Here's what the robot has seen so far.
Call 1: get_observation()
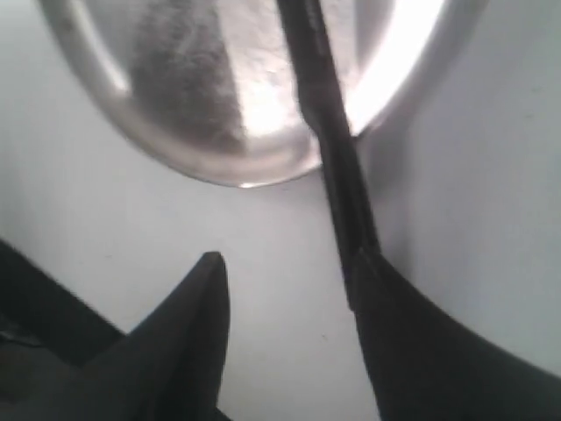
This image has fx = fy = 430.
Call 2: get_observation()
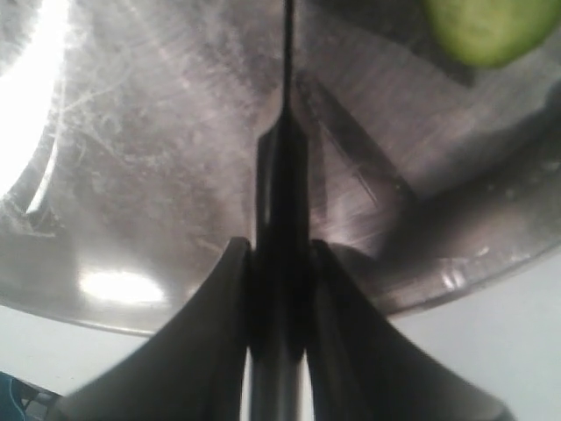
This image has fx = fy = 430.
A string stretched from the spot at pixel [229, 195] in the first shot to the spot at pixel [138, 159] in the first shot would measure 9 centimetres.
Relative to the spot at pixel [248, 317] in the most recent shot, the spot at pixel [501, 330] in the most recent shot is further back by 3 centimetres.
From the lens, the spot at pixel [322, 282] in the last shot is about 10 centimetres away.
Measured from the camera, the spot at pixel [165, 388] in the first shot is 7 centimetres away.
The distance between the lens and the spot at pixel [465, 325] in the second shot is 14 centimetres.
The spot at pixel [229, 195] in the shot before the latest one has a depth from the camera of 28 centimetres.
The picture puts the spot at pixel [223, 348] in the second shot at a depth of 8 centimetres.
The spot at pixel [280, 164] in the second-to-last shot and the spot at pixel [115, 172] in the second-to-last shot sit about 16 centimetres from each other.
